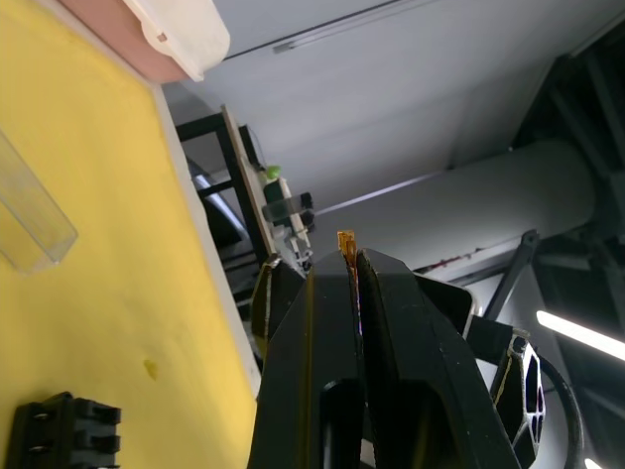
Question: As seen in the photo, which lies farther from the camera: the spot at (18, 275) or the spot at (161, 23)?
Answer: spot at (161, 23)

Question: As seen in the photo, which lies farther from the camera: the spot at (127, 346) or the spot at (250, 362)?
Answer: spot at (250, 362)

Question: As seen in the photo, which lies farther from the camera: the spot at (201, 356) or the spot at (130, 293)?
Answer: spot at (201, 356)

Question: Guess how far the spot at (121, 104) is from the lens. [meters] Just the number.
Answer: 0.463

Question: How far off is the spot at (130, 293) from the spot at (18, 275)? [meters] Just the number.
Answer: 0.119

